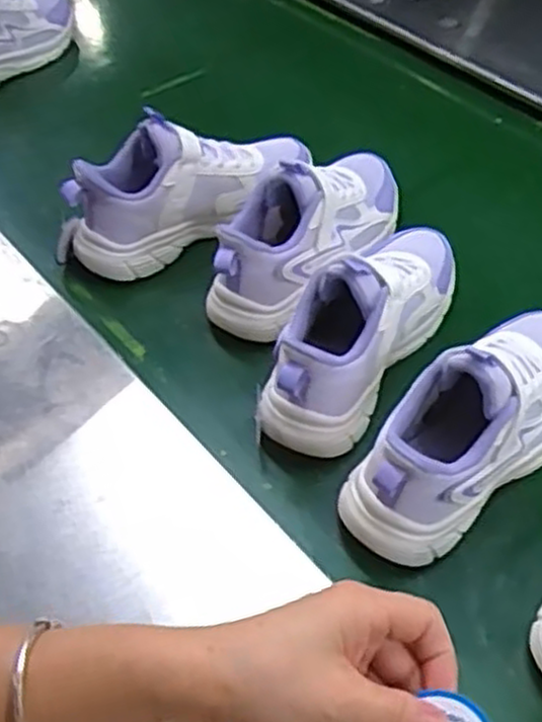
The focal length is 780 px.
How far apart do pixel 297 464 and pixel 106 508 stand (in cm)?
14.6

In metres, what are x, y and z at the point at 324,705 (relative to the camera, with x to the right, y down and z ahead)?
(0.022, 0.144, 0.325)

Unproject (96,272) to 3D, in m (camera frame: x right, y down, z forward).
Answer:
(-0.163, -0.082, 0.726)

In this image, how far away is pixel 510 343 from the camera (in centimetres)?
58.2

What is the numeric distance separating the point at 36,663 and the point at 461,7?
99.9cm

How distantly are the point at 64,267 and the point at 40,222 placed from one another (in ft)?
0.268

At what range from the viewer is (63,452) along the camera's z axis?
564mm

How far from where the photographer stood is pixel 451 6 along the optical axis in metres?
1.058

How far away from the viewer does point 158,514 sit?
1.755 ft

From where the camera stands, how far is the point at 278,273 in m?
0.640

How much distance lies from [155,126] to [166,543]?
1.198ft

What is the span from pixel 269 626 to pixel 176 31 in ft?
3.402

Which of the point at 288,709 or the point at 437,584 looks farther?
the point at 437,584

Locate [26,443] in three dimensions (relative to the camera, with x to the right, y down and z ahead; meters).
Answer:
(-0.180, 0.061, 0.574)

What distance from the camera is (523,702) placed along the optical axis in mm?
483

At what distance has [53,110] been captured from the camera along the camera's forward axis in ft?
3.172

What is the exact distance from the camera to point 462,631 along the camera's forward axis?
0.508 metres

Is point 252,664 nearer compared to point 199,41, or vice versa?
point 252,664

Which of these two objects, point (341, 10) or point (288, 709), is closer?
point (288, 709)

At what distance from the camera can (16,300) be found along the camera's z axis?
680 mm

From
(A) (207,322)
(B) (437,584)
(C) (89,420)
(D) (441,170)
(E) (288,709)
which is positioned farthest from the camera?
(D) (441,170)

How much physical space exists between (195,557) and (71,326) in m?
0.238

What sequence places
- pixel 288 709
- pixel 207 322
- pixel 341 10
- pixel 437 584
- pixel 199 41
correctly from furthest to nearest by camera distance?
pixel 199 41, pixel 341 10, pixel 207 322, pixel 437 584, pixel 288 709
